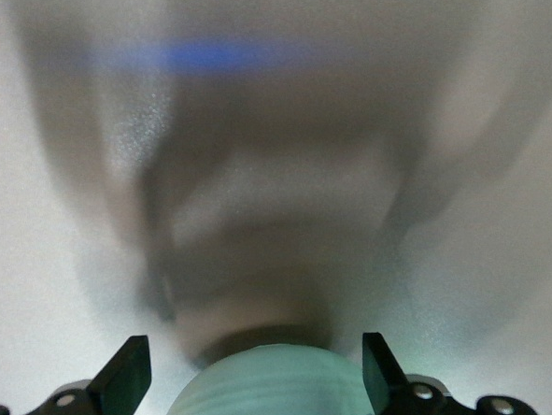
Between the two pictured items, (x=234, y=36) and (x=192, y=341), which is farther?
(x=192, y=341)

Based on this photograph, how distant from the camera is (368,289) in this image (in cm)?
17.9

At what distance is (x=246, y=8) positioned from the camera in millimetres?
93

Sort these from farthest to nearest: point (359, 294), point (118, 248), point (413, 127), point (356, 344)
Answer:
1. point (356, 344)
2. point (359, 294)
3. point (118, 248)
4. point (413, 127)

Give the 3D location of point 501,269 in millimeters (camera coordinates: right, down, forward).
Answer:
(113, 31, 179)

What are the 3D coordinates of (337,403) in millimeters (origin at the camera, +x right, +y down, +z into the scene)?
(26, 84, 153)

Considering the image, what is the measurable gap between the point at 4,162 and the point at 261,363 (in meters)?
0.129

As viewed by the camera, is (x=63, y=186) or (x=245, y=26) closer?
(x=245, y=26)

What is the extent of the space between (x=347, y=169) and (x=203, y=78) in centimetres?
5.8

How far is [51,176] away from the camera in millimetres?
120

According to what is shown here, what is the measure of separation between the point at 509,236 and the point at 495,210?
21mm

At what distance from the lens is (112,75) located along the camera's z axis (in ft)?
0.330

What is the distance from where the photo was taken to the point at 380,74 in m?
0.107

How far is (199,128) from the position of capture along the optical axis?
11.3cm

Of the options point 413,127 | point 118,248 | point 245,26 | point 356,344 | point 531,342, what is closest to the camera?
point 245,26

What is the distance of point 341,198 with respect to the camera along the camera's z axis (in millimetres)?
138

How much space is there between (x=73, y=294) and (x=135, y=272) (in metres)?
0.032

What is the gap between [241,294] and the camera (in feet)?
0.563

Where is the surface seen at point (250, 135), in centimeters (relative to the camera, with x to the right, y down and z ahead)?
(-0.8, -2.3, 11.7)

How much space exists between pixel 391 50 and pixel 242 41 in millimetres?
43

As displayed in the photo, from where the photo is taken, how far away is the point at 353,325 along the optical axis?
0.200m

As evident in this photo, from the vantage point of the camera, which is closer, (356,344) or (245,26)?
(245,26)

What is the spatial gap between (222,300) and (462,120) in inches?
4.99
